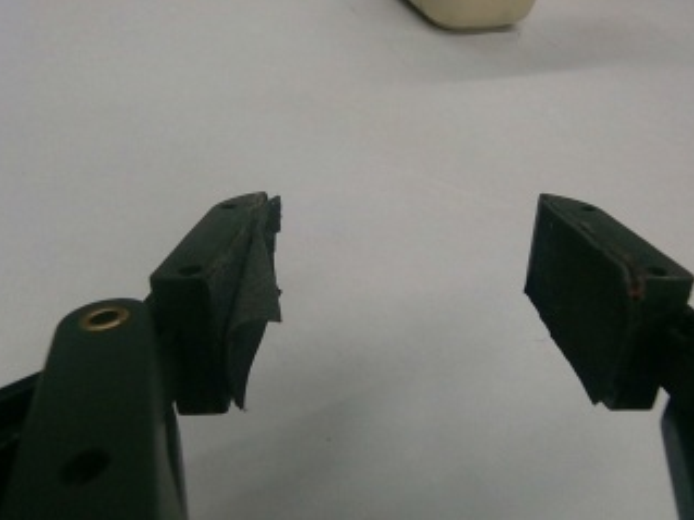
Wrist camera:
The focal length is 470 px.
Depth to point x=190, y=105, please. Give it in cm.
21
What depth does the camera see point x=212, y=85 at? Give it in cm.
22
Please tell me the depth of point x=614, y=468 as seen from the camera. Give it in cm.
13
What distance separates point x=212, y=85 from point x=440, y=142? Give it in cm.
11
Estimate the distance that separates point x=614, y=468 and point x=127, y=79. Give it in cm.
24
Find the depth of point x=127, y=79. Give it in cm.
21
Estimate the distance that separates point x=190, y=105 and point x=262, y=94. Give it in cm.
3
